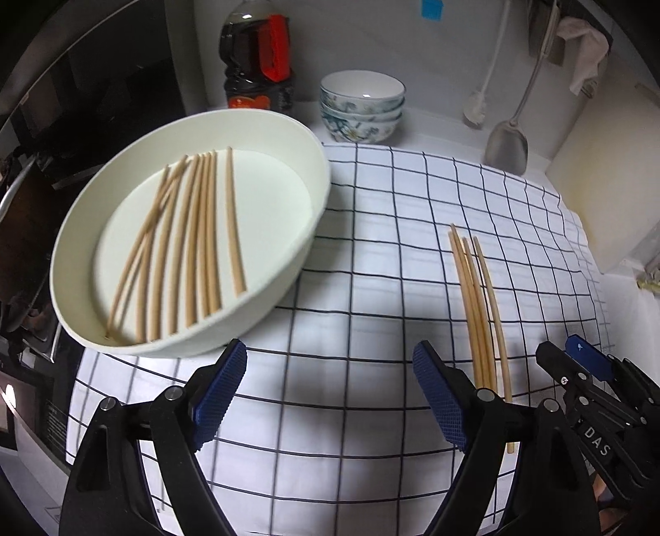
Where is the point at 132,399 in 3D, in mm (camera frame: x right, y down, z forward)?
(-174, 109, 152)

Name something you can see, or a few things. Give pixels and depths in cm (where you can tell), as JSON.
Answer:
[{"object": "red handle", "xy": [278, 48]}, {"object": "white ladle", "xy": [474, 116], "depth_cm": 33.0}, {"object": "white basin", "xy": [289, 264], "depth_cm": 14.6}, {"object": "black grid", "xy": [371, 289], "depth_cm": 22.7}, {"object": "metal spatula", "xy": [506, 142], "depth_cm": 29.3}]

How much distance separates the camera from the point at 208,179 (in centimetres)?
25.5

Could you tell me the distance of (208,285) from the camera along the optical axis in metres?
0.194

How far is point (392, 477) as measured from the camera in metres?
0.144

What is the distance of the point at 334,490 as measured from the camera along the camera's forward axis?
0.137 m

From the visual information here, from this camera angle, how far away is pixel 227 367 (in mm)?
91

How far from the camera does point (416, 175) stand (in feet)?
0.986

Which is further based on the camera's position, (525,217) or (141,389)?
(525,217)

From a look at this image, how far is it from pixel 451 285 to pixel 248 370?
0.671 feet

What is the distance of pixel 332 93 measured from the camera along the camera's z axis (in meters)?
0.256

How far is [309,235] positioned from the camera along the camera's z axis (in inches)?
6.04

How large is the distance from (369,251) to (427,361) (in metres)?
0.160

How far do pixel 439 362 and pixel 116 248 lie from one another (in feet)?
1.024

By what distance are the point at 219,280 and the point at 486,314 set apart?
0.251 metres

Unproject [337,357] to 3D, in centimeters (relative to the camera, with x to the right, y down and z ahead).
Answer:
(0.5, 6.4, 19.4)

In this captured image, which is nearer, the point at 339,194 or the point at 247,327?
the point at 247,327

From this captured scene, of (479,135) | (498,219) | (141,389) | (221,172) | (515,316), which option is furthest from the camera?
(479,135)
